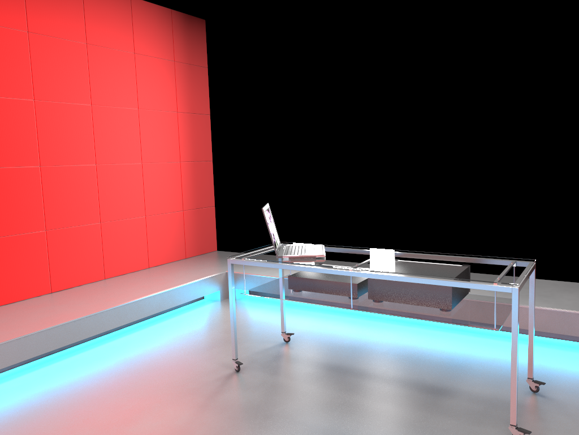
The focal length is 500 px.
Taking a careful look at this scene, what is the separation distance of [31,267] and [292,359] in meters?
2.17

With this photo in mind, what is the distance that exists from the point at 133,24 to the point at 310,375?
350 centimetres

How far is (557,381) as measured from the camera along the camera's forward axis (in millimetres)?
2696

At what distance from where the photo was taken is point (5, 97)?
363 cm

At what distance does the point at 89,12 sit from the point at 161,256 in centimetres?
227

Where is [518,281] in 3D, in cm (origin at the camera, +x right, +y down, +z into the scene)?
(96, 27, 210)

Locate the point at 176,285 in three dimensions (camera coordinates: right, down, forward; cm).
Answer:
(-92, 55, 410)

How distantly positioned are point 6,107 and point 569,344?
419 cm

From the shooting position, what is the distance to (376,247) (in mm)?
4583

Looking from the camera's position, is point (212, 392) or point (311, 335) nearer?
point (212, 392)

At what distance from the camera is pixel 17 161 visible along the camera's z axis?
3.71m

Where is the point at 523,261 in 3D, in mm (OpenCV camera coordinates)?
(1166, 218, 2494)

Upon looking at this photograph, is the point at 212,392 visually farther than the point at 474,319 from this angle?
Yes

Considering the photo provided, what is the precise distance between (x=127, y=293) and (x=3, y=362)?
3.61ft

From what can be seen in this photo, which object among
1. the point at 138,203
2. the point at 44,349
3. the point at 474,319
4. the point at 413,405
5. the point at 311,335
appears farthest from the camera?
the point at 138,203

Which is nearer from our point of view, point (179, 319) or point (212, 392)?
point (212, 392)

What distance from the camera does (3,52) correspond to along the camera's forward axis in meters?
3.60

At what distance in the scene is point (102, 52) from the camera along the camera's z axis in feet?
14.1

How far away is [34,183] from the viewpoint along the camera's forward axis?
12.6 feet

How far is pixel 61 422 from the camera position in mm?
2442

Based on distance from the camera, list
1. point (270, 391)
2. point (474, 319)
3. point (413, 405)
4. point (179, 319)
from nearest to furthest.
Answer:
point (474, 319) → point (413, 405) → point (270, 391) → point (179, 319)

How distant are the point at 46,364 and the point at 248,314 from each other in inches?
59.6

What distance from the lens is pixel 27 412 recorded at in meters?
2.56
